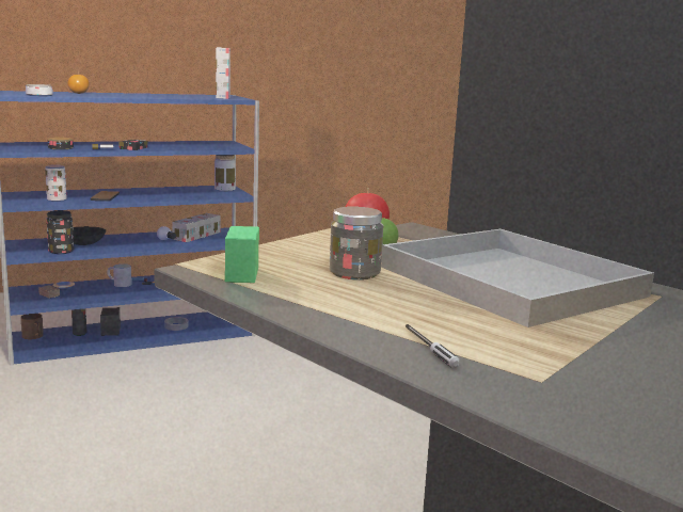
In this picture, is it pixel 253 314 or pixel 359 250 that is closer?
pixel 253 314

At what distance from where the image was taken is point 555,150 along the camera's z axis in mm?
1390

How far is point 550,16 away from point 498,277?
1.767 feet

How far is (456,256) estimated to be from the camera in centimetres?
124.2

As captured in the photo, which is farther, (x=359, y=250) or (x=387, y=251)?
(x=387, y=251)

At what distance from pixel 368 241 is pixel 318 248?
0.663ft

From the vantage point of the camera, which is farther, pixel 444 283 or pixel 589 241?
pixel 589 241

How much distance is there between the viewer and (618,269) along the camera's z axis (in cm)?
111.5

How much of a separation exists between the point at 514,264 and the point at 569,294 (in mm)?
248

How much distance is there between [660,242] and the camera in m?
1.273

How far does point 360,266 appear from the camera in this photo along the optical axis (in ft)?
3.565

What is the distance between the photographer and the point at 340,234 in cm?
108.2

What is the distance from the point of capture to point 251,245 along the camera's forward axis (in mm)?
1045

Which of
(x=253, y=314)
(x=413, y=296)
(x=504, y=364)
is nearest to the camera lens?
(x=504, y=364)

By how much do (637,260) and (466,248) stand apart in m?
0.310

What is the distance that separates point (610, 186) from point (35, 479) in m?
1.606

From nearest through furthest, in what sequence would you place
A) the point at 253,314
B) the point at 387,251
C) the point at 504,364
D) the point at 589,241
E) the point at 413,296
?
the point at 504,364 < the point at 253,314 < the point at 413,296 < the point at 387,251 < the point at 589,241

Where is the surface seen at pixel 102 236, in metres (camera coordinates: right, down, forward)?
(-0.900, -0.074, 2.816)

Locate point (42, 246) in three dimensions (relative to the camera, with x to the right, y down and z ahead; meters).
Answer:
(-1.101, -0.033, 2.745)

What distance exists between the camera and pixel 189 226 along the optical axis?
9.513 ft

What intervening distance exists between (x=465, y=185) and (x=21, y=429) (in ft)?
5.026

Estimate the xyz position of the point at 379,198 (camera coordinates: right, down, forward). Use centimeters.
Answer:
(6.8, -10.3, 134.6)

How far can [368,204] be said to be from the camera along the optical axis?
4.361 ft
